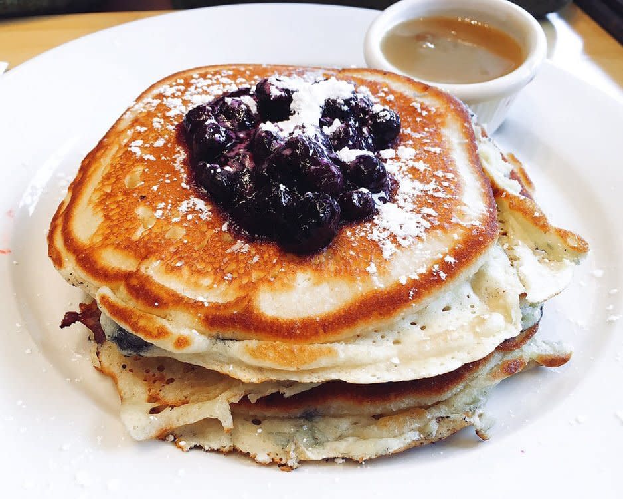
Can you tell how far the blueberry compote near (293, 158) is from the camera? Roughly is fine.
26cm
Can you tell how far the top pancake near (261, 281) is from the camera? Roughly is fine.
26cm
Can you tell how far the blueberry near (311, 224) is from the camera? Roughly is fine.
25cm
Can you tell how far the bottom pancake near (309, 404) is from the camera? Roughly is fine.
26cm
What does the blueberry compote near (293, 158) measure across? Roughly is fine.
6cm
